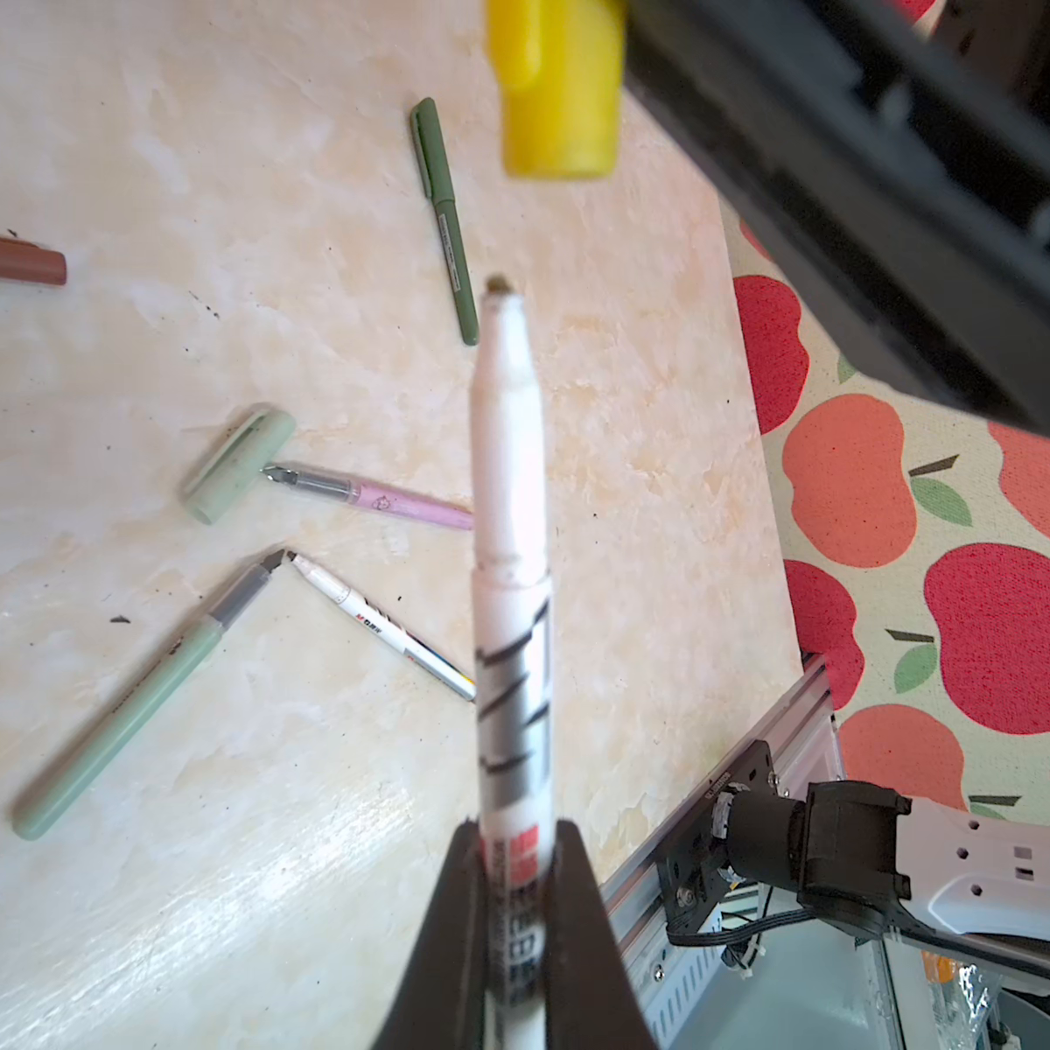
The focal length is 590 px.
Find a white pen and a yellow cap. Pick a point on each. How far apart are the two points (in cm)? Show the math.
White pen: pixel (509, 461), depth ~ 6.8 cm
Yellow cap: pixel (556, 41), depth ~ 4.8 cm
Offset in the image plane ~ 3.1 cm
Depth offset = 6.8 - 4.8 = 2.0 cm
Straight-line distance = sqrt(offset in the image plane**2 + depth offset**2) = sqrt(3.1**2 + 2.0**2) = 3.7 cm
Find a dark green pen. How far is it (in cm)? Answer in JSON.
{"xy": [428, 129], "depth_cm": 34.9}
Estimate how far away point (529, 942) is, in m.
0.079
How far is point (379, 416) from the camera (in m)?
0.312
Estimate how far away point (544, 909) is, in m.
0.078
